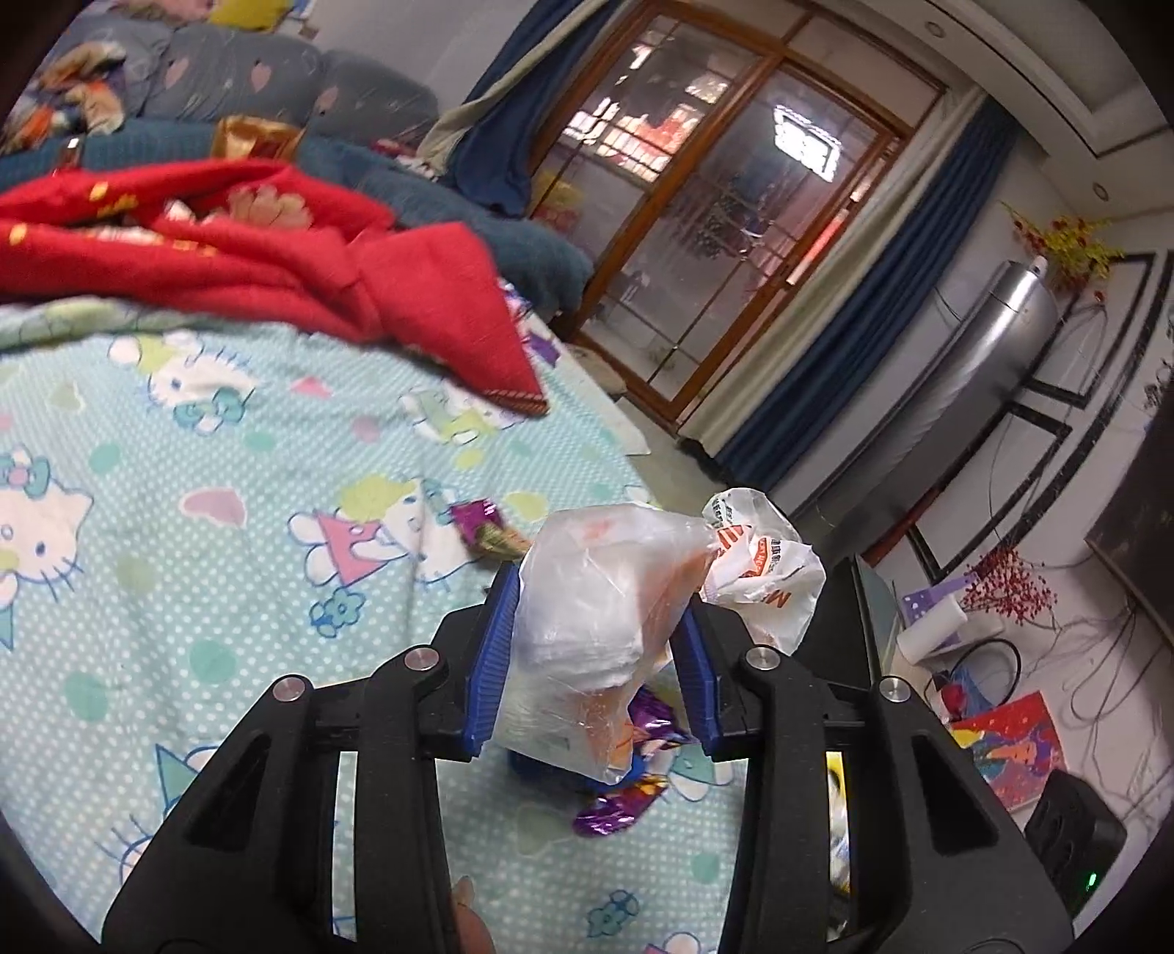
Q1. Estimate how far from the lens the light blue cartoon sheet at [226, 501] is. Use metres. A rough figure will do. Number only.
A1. 0.17

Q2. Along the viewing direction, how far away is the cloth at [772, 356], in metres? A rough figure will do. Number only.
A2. 1.85

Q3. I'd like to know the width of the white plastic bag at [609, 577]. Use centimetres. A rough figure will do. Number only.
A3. 3

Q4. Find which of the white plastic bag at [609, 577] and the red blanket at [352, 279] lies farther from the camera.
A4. red blanket

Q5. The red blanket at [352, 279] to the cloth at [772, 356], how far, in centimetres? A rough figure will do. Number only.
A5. 188

